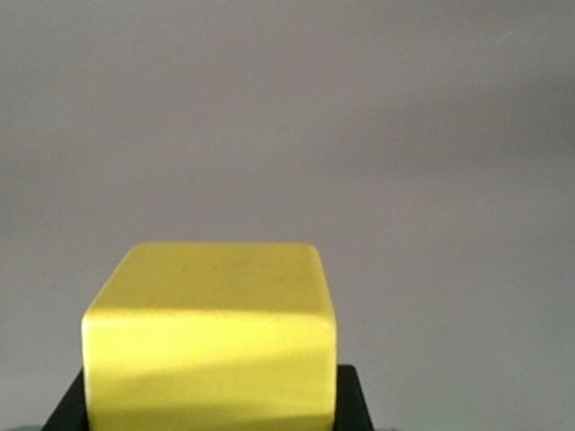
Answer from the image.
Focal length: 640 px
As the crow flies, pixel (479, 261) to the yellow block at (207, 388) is 446 mm.
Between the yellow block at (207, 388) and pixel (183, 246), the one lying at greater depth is pixel (183, 246).
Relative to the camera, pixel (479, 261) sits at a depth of 537 mm.
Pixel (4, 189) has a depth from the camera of 517 mm.
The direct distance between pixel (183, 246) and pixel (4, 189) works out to 406 mm.
